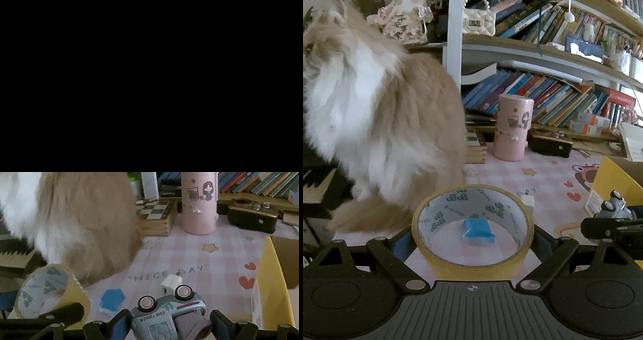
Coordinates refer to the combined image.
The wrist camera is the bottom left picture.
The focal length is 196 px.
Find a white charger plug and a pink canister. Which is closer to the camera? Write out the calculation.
White charger plug: at (170, 283), depth ≈ 30.4 cm
Pink canister: at (198, 198), depth ≈ 40.6 cm
Comparison: 30.4 < 40.6
Closer: white charger plug
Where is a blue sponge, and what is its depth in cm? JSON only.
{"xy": [111, 300], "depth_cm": 29.3}
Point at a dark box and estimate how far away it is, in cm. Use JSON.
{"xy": [253, 219], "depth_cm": 44.5}
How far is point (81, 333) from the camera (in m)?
0.085
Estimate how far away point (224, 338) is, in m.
0.100
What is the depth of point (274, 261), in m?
0.192
